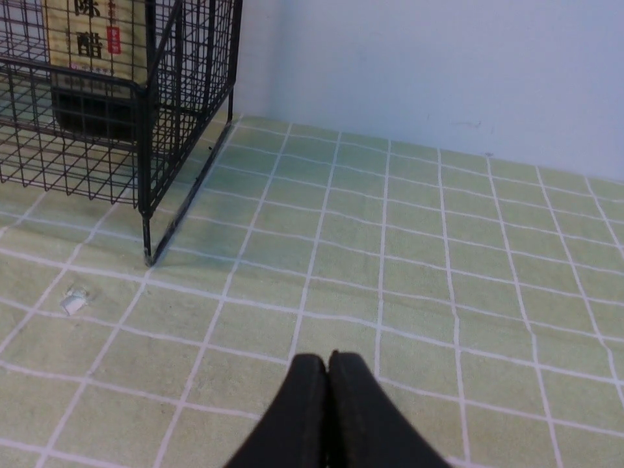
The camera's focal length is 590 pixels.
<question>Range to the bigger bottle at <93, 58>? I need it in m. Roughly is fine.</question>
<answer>0.39 meters or so.</answer>
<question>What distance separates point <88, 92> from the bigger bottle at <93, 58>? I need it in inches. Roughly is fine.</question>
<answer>1 inch</answer>
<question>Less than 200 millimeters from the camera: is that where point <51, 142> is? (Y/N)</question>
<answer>N</answer>
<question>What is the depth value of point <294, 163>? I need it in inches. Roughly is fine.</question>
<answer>Point <294, 163> sits about 21 inches away.</answer>
